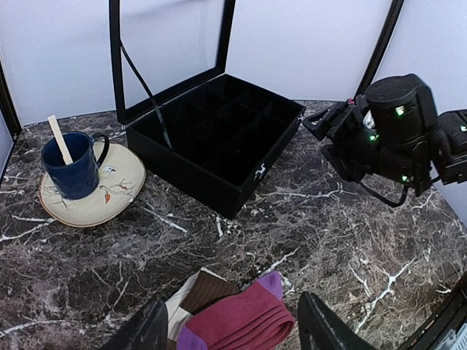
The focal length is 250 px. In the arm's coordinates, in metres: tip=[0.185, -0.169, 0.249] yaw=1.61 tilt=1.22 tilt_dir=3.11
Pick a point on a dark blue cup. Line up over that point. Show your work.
Dark blue cup: at (75, 180)
Where the gripper would land: below the image
Gap right in the image ≈ -0.212 m
Gap up in the image ≈ 0.213 m
Image right, in the arm's axes = (cos(yaw), sin(yaw)) = (cos(1.61), sin(1.61)) = (-0.039, 0.999)
Image up, in the arm's axes = (-sin(yaw), cos(yaw)) = (-0.999, -0.039)
Move = gap right × image right + gap up × image up = -0.212 × (-0.039, 0.999) + 0.213 × (-0.999, -0.039) = (-0.205, -0.220) m
Target = tip + move = (0.185, -0.169) + (-0.205, -0.220) = (-0.020, -0.389) m
Length of the move = √((-0.205)² + (-0.220)²) = 0.301 m
Lined up already (within 0.02 m)? 0.301 ≥ 0.02, so no
